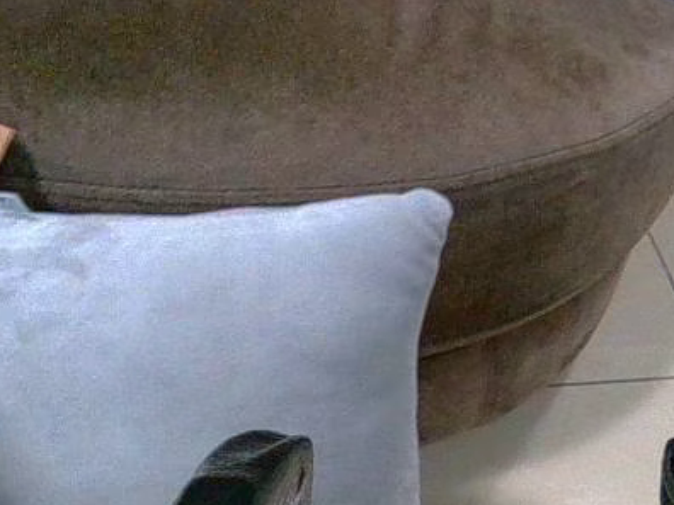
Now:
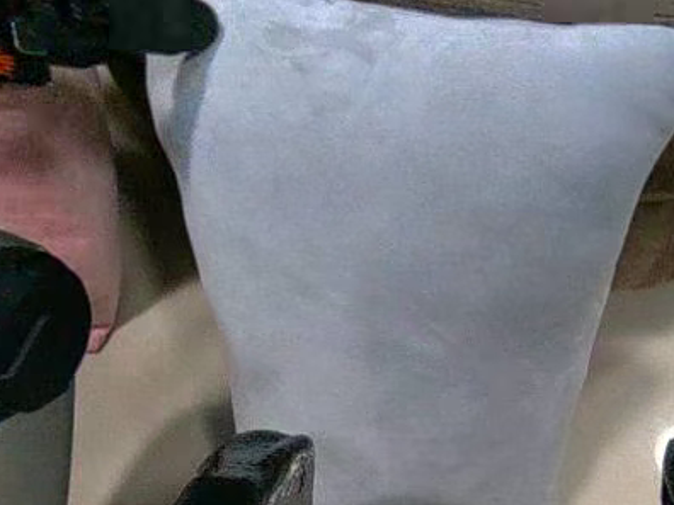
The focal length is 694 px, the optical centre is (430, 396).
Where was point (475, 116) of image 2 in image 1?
[209, 312]
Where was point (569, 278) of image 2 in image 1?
[359, 457]
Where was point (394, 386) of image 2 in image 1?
out of view
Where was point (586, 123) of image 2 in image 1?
[330, 298]
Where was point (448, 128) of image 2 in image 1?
[181, 330]
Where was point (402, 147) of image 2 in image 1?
[133, 358]
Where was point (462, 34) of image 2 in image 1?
[181, 232]
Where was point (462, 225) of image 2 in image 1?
[220, 428]
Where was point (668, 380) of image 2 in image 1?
out of view
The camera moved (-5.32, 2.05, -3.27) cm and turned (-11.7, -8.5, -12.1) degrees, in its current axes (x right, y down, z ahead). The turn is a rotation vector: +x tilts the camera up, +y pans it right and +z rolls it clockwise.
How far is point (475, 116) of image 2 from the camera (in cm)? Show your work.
Same point in image 1: (209, 312)
Lens distortion: small
Corrected for the turn = (209, 312) rotated by (11.7, 8.5, 12.1) degrees = (347, 133)
Parallax in x = 347 − 475 = -128 px
Pixels from centre = 347 − 430 = -83 px
Depth = (focal length × move right − pixels from centre × move ahead) ÷ parallax = (694 × (-5.32) − (-83) × (-3.27)) ÷ (-128) = (-3692.08 − 271.41) ÷ (-128) = -3963.49 ÷ (-128) = 31.0 cm
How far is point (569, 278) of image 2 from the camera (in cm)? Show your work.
Same point in image 1: (359, 457)
Lens distortion: small
Corrected for the turn = (359, 457) rotated by (11.7, 8.5, 12.1) degrees = (466, 310)
Parallax in x = 466 − 569 = -103 px
Pixels from centre = 466 − 430 = 36 px
Depth = (focal length × move right − pixels from centre × move ahead) ÷ parallax = (694 × (-5.32) − 36 × (-3.27)) ÷ (-103) = (-3692.08 − (-117.72)) ÷ (-103) = -3574.36 ÷ (-103) = 34.7 cm
